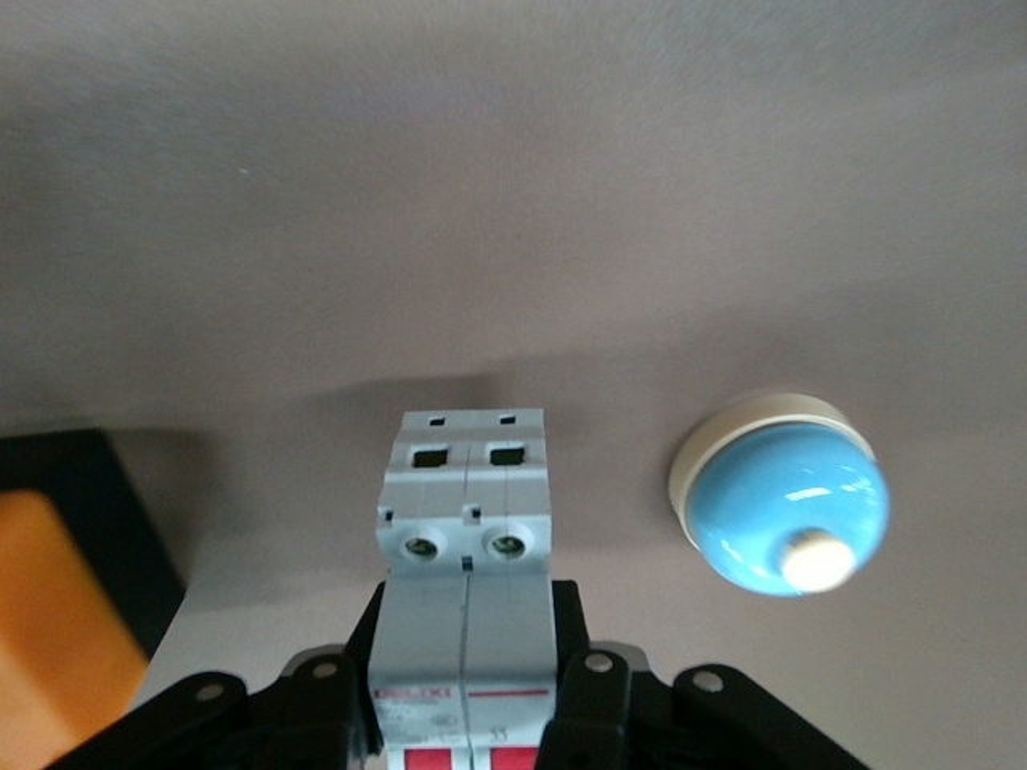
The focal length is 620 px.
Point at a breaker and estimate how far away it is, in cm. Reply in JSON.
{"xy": [461, 672], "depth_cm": 11.6}
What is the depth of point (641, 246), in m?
0.17
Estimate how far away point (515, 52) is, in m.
0.15
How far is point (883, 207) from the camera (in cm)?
16.7
